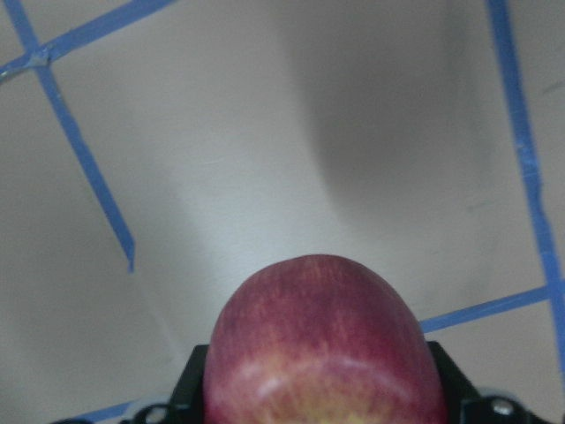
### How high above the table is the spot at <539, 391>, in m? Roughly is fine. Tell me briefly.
Its height is 0.00 metres.

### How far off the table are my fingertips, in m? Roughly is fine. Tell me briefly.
The tips are 0.10 metres up.

